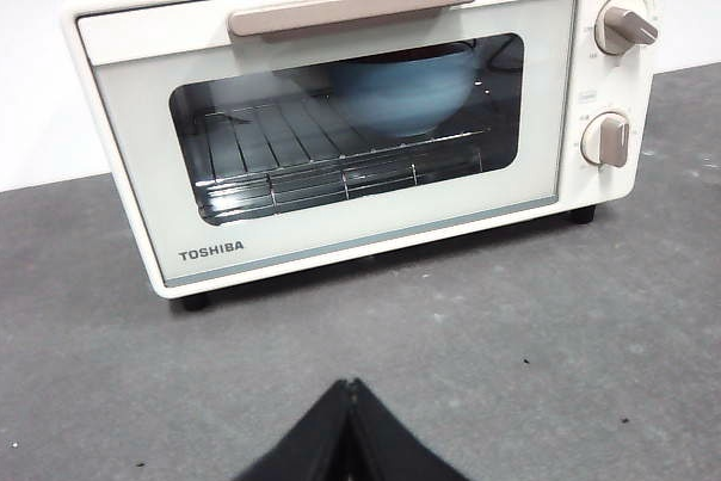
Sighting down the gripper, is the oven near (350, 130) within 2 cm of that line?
no
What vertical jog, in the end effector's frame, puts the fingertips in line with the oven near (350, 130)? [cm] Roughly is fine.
4 cm up
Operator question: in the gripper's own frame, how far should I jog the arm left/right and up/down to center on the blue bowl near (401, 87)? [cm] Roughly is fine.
3 cm right, then 7 cm up
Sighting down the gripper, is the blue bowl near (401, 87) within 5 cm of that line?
no
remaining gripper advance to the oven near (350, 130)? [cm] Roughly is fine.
about 26 cm
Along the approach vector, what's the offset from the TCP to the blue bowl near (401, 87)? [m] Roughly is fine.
about 0.26 m
